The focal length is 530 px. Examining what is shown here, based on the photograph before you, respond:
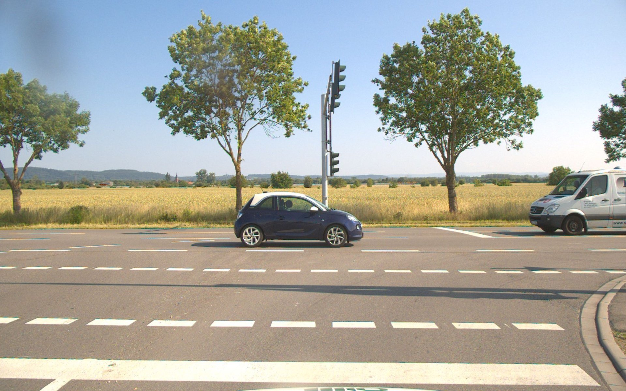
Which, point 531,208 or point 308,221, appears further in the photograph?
point 531,208

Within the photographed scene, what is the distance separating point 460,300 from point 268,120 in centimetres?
2867

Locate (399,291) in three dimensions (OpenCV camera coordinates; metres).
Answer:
(1.22, 1.42, 7.88)

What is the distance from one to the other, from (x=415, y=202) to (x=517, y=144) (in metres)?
9.50

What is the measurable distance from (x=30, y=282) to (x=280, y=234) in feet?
22.7

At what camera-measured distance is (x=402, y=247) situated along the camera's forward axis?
1442 cm

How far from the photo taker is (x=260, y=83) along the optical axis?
31.7 m

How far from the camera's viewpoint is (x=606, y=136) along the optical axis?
124 ft

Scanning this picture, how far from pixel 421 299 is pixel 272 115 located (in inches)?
1122

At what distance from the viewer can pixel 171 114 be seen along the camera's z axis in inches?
1300

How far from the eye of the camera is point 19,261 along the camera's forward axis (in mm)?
11229

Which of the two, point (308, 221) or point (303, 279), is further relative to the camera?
point (308, 221)

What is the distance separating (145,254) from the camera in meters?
12.6

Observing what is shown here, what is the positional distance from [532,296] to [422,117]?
24.6 meters

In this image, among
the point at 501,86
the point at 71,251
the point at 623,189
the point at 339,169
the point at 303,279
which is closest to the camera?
the point at 303,279

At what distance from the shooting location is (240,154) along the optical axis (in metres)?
34.0

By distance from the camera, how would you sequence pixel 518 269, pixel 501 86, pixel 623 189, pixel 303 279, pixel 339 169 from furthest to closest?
pixel 501 86
pixel 339 169
pixel 623 189
pixel 518 269
pixel 303 279

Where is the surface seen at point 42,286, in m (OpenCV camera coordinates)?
(-4.34, 1.42, 8.30)

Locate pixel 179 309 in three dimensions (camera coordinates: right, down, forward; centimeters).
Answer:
(-178, 143, 678)

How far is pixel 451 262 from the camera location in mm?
11066

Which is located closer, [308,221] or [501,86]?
[308,221]

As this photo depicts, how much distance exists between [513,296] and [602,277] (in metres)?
2.77

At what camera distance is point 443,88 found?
33873 mm
